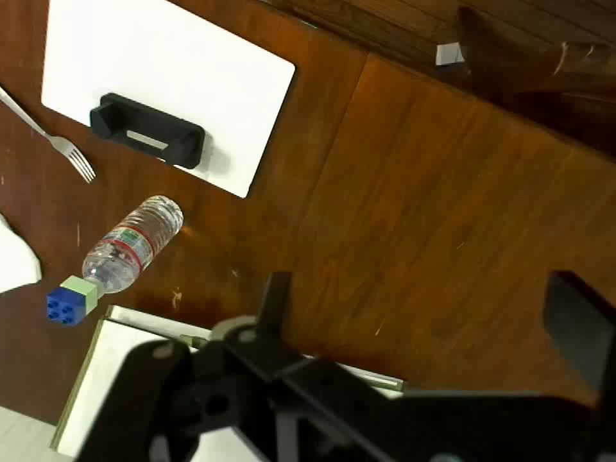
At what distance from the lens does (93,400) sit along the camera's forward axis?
0.83m

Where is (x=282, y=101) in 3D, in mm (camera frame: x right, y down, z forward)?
(-31, -161, 588)

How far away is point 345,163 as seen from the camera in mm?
617

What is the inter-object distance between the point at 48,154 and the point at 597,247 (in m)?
0.78

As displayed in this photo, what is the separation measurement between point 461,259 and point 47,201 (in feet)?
2.07

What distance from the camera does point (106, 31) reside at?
58.6 cm

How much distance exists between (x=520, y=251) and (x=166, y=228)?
0.49 m

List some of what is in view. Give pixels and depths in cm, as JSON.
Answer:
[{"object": "white board", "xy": [194, 58], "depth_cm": 58.1}, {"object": "fork", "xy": [31, 122], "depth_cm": 67.2}]

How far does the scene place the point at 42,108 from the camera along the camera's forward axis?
663 millimetres

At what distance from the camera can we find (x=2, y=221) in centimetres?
78.4

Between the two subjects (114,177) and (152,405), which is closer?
(152,405)

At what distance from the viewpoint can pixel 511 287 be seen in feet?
2.19

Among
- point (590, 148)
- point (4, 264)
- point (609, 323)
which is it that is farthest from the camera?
point (4, 264)

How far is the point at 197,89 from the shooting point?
1.969 feet

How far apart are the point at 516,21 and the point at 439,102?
0.97m

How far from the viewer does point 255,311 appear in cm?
78.7

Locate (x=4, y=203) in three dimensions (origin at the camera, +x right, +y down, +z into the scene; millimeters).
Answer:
(-476, -43, 767)

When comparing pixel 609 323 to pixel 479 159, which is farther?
pixel 479 159
